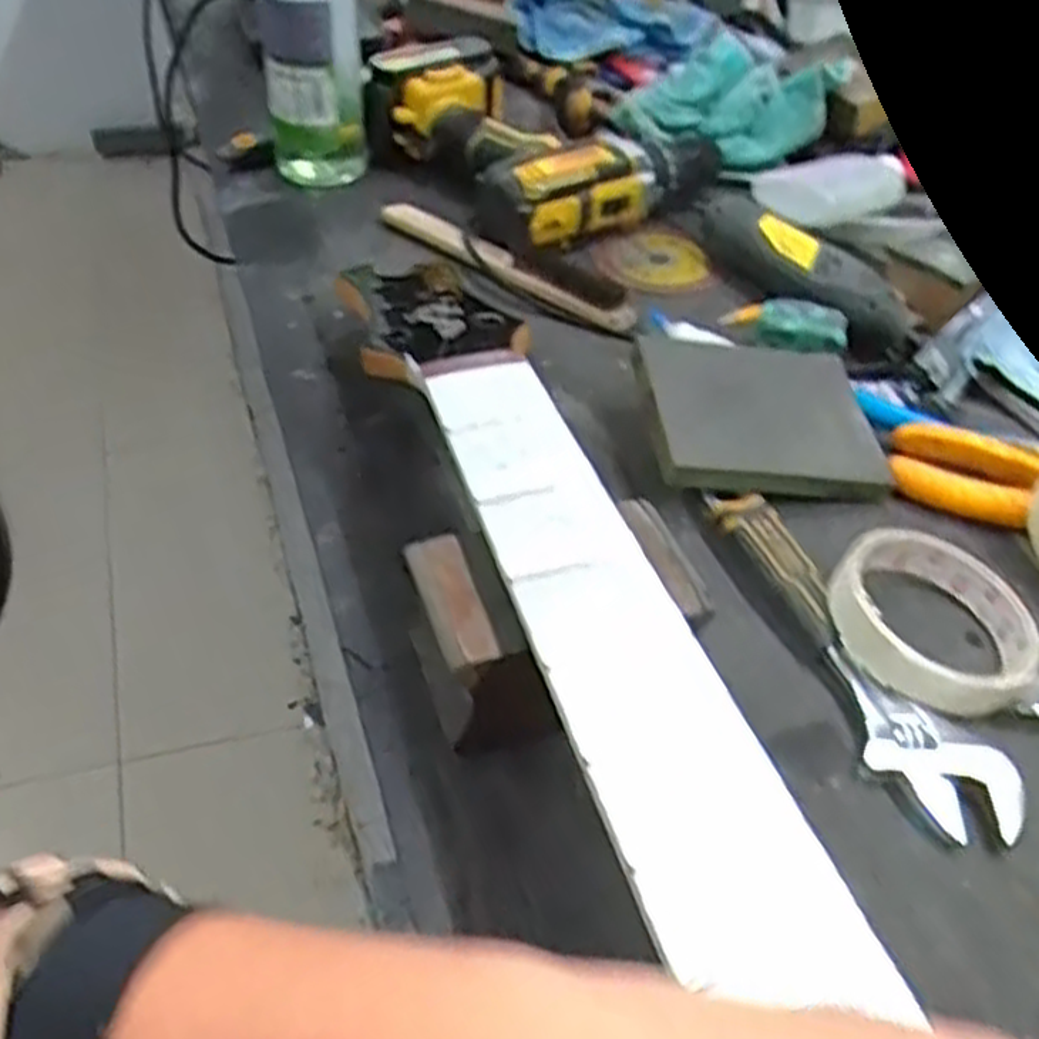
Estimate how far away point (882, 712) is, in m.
0.42
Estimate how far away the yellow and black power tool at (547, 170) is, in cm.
73.6
